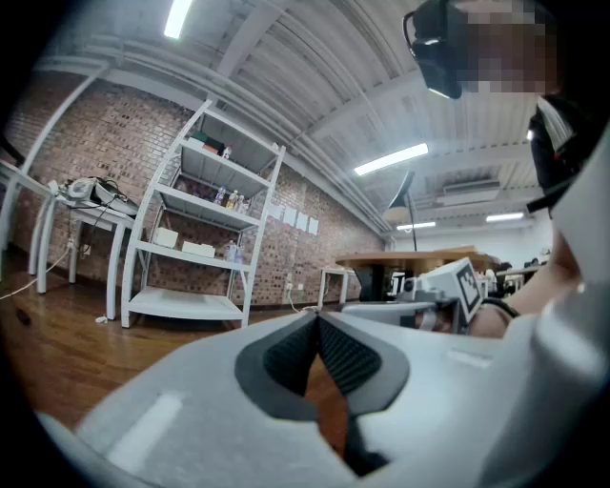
[request] Along the viewing direction, how far away is the white shelf rack seen at (205, 229)?
1: 2.81 meters 2: 1.38 meters 3: 11.56 meters 4: 5.70 meters
[reply] 2
[request] Work out how far the white shelf rack seen at (205, 229) is from the point at (438, 233).
1: 5.87 meters 2: 3.92 meters
[reply] 1
[request] The point at (269, 294) closer than the point at (438, 233)?
1: No 2: Yes
[reply] 2
[request] Which is closer: the point at (175, 249), the point at (208, 315)?
1: the point at (208, 315) 2: the point at (175, 249)
[reply] 1
[request] distance camera the point at (194, 189)
1: 1.31 meters 2: 2.52 meters 3: 0.35 meters 4: 0.68 meters
[reply] 1
[request] How far away does the point at (200, 213) sit from the point where this was shot?
1: 1.23 meters 2: 1.97 meters
[reply] 1
